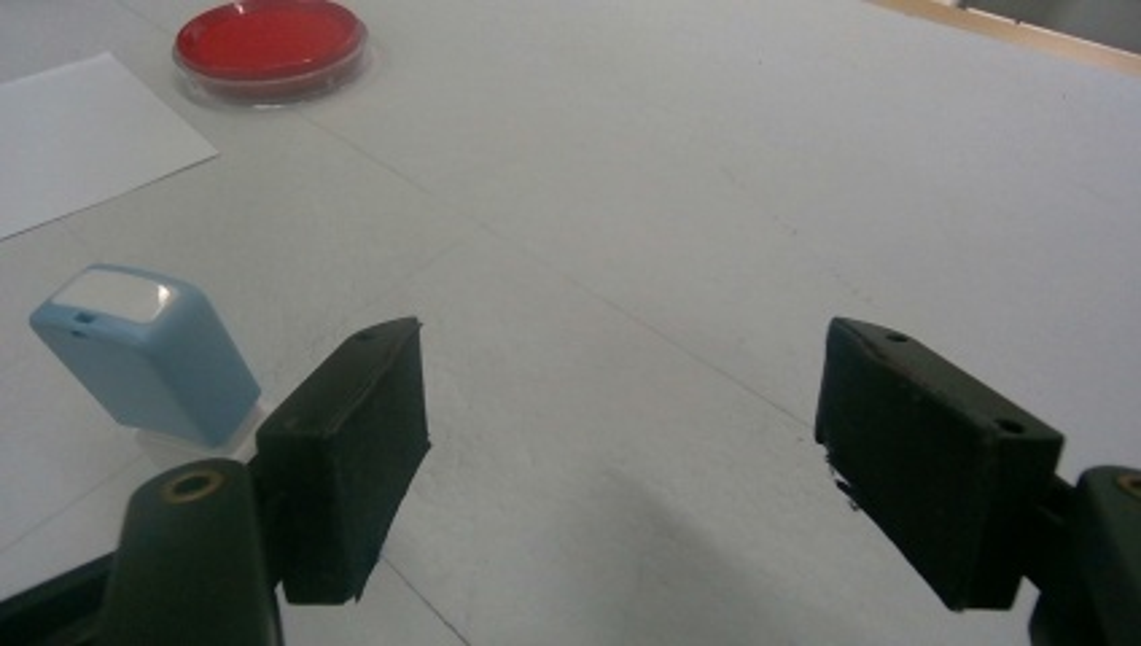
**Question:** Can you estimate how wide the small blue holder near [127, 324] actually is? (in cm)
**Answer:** 3.6 centimetres

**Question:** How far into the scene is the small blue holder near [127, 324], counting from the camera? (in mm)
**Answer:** 89 millimetres

